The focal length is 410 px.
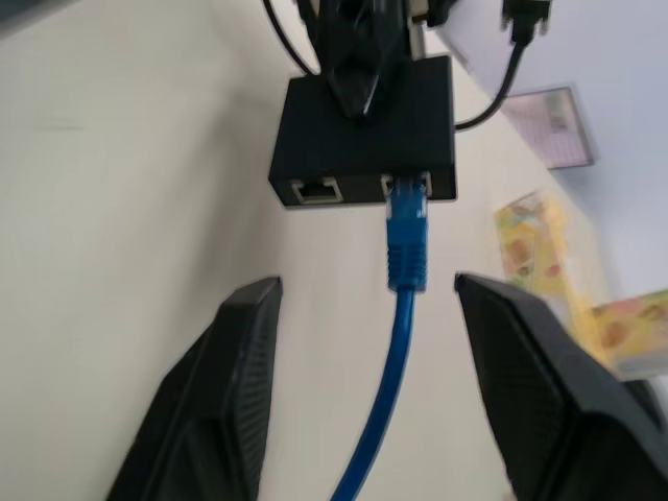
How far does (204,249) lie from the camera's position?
20.9cm

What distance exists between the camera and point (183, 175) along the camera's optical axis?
21.7 centimetres

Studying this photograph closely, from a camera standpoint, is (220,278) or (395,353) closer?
(395,353)

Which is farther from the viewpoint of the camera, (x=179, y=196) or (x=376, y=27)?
(x=179, y=196)

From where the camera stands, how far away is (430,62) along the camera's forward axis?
0.14 metres

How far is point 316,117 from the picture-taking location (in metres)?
0.14

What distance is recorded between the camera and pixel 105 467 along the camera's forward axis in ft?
0.48

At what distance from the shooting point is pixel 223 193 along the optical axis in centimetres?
23.1

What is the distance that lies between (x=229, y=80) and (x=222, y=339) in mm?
242

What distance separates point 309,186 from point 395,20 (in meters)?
0.06

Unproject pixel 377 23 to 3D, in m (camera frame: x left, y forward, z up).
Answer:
(-0.016, 0.135, 0.075)

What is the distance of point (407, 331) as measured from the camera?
120 millimetres

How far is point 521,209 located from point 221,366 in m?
0.48

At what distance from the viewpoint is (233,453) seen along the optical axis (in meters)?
0.06

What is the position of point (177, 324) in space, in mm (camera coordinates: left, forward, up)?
(68, 185, -33)

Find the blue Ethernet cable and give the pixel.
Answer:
(406,245)

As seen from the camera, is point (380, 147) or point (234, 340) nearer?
point (234, 340)

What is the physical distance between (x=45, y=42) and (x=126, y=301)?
0.430 feet
